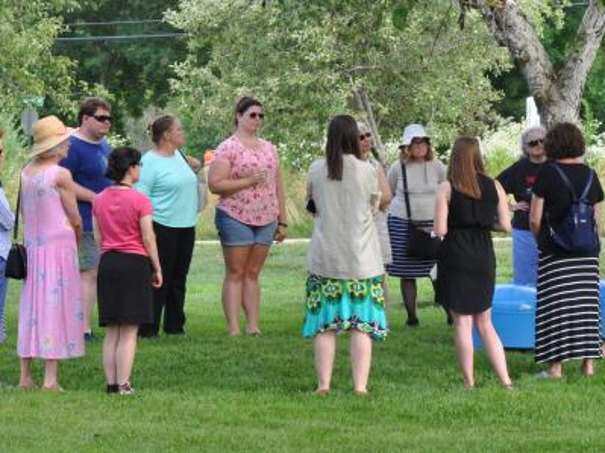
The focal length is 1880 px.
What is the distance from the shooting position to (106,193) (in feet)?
38.7

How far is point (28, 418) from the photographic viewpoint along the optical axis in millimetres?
10705

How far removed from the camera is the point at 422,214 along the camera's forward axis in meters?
15.7

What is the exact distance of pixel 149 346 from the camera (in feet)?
47.9

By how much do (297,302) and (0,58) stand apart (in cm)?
1130

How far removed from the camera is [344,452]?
30.6ft

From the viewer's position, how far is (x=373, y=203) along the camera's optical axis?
11.9 metres

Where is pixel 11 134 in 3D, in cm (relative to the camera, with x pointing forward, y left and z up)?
(3891, 607, 193)

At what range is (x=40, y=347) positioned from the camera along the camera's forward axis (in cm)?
1215

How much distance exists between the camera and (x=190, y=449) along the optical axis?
9401mm

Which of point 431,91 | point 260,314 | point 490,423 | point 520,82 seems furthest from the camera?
point 520,82

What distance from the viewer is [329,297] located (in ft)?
38.8

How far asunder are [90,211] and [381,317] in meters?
3.54

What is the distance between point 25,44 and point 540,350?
1809cm

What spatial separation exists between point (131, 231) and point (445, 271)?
6.72 ft

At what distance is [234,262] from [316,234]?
11.1 ft

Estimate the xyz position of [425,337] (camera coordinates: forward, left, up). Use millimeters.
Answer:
(15394, -996, -899)

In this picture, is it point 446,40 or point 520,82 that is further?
point 520,82

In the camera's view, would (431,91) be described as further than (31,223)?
Yes

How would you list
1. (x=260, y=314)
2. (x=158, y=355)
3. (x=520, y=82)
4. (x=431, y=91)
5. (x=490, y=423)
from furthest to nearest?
(x=520, y=82) > (x=431, y=91) > (x=260, y=314) > (x=158, y=355) > (x=490, y=423)

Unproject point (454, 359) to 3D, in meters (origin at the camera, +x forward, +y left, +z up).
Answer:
(13.79, -1.10, -0.97)

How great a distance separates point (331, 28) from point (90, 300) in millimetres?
5048
